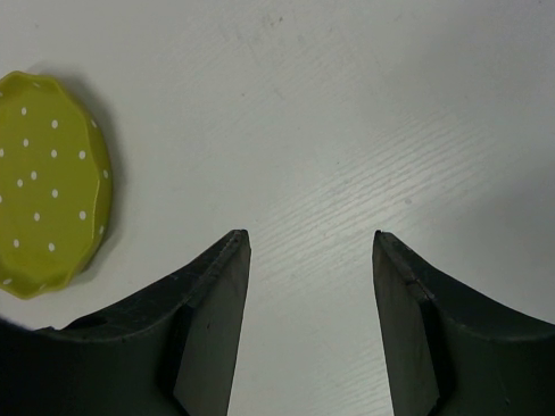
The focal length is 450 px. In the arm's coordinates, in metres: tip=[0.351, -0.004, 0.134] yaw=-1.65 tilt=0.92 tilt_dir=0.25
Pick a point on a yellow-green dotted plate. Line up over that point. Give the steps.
Yellow-green dotted plate: at (31, 185)
Going straight down, the gripper lands at: (400, 211)
Gap right in the picture ≈ -0.326 m
Gap up in the picture ≈ 0.014 m
Picture right, in the arm's axes = (cos(yaw), sin(yaw)) = (cos(-1.65), sin(-1.65)) = (-0.079, -0.997)
Picture up, in the arm's axes = (-sin(yaw), cos(yaw)) = (0.997, -0.079)
Move = gap right * picture right + gap up * picture up = -0.326 * (-0.079, -0.997) + 0.014 * (0.997, -0.079) = (0.040, 0.324) m
New position = tip + move = (0.351, -0.004) + (0.040, 0.324) = (0.391, 0.320) m
Length of the move = sqrt(0.040^2 + 0.324^2) = 0.326 m
Lined up before the move (within 0.02 m)? 0.326 >= 0.02, so no
